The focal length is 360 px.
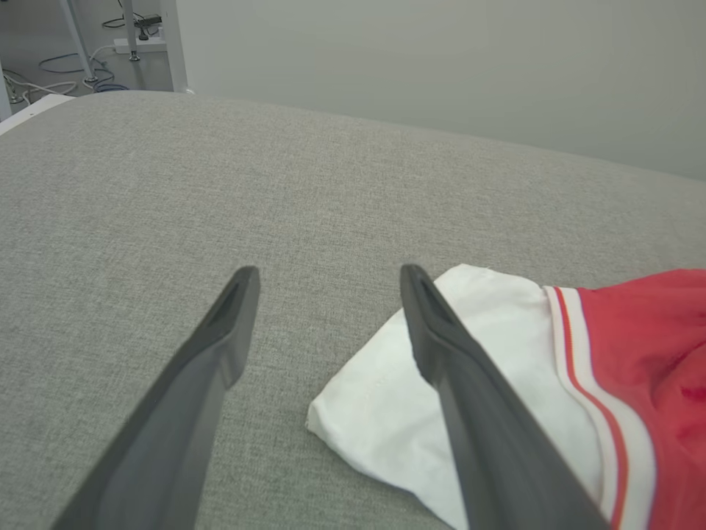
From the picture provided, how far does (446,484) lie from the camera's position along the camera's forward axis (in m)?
0.142

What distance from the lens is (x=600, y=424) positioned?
16.0 cm

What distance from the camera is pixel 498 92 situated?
55.6 centimetres

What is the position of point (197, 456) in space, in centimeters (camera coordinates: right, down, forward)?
(-2.8, 3.5, 6.4)

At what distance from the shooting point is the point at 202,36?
0.545 metres

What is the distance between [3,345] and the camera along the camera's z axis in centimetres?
14.6

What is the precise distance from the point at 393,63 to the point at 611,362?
1.672 ft

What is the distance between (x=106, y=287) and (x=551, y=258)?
0.266 metres

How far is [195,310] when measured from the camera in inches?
6.87

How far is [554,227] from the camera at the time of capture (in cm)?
26.8

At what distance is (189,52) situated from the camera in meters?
0.566

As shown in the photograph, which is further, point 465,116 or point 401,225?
point 465,116

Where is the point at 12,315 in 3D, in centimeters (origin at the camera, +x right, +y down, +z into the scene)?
(-16.6, 2.5, 15.6)

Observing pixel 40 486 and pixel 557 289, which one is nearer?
pixel 40 486

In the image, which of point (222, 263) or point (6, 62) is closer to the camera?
point (222, 263)

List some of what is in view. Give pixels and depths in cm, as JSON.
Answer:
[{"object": "sleeve", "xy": [382, 398], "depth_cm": 15.8}]

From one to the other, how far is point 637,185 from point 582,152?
0.291 meters

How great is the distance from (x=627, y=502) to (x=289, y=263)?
0.179 m
